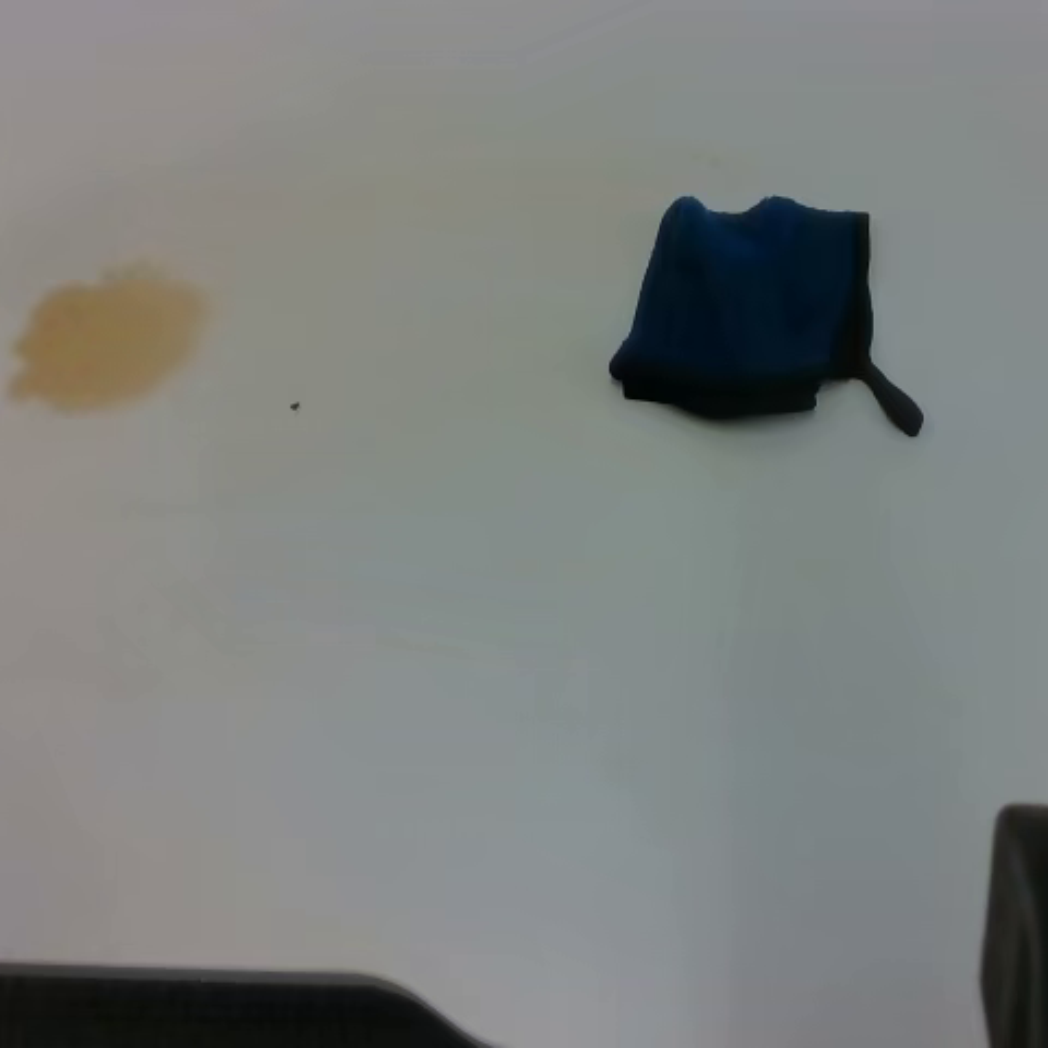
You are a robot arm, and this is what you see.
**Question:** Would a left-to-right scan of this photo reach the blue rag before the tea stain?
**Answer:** no

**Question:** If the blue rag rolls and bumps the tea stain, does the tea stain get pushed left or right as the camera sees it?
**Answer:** left

